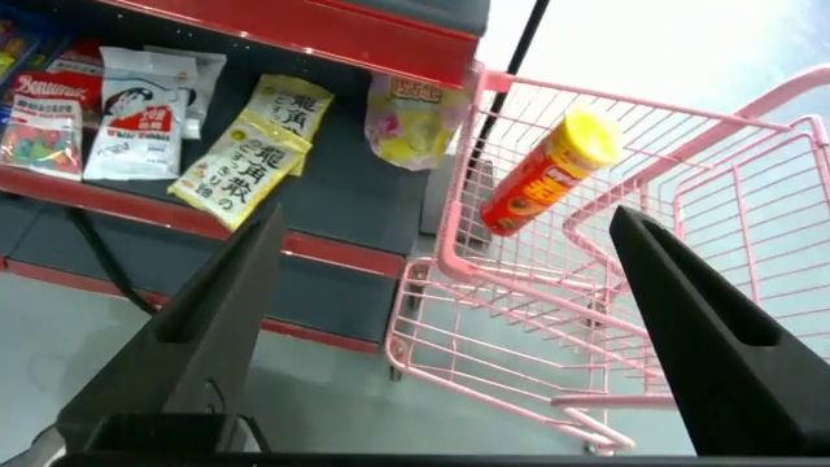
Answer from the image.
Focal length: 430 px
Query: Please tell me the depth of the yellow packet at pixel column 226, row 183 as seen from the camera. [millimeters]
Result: 642
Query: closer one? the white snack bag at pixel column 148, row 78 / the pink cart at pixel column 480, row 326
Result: white snack bag
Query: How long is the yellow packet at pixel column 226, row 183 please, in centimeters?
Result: 18.3
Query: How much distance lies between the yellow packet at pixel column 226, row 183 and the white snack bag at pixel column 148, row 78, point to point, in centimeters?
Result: 22.0
